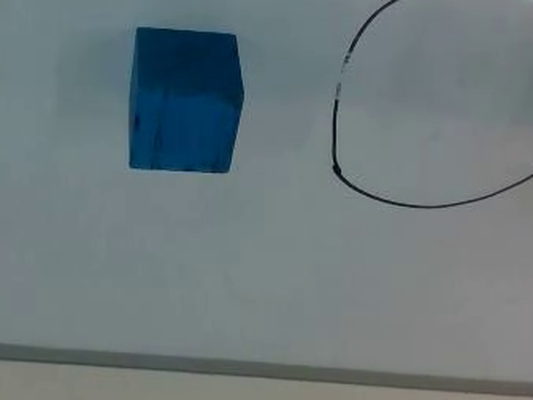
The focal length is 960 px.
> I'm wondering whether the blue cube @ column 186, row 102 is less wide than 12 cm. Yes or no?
yes
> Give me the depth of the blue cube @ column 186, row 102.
43.0 cm
